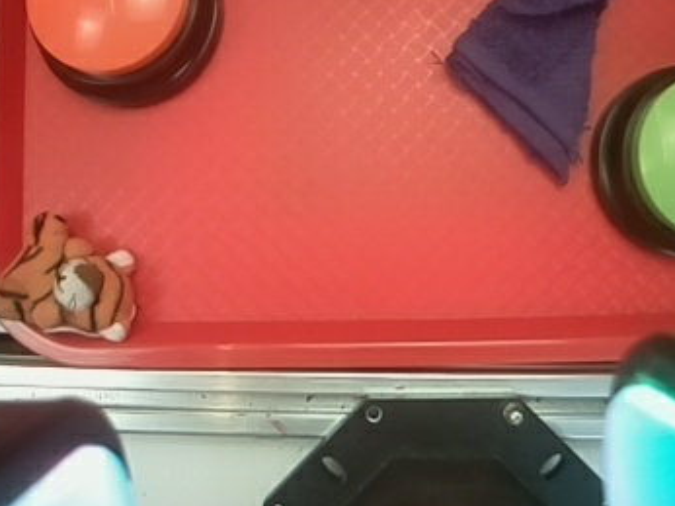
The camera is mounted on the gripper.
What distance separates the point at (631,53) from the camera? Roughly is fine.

approximately 0.29 m

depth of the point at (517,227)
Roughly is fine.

approximately 0.30 m

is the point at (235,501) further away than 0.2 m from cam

yes

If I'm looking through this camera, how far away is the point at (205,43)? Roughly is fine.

approximately 0.30 m

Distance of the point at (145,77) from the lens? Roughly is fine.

approximately 0.29 m

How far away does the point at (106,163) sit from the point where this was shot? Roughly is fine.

approximately 0.31 m

